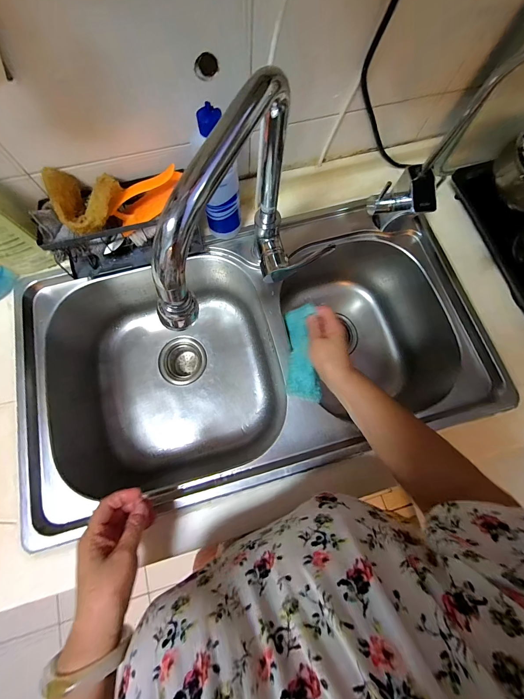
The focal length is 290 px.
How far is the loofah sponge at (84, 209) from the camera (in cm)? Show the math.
Opposite edges: (44, 188), (122, 188)
Real span ≈ 11.3 cm
Apparent span = 122 - 44 = 78 px
Distance from the camera = focal length * real span / apparent span = 290 * 11.3 / 78 = 42.0 cm
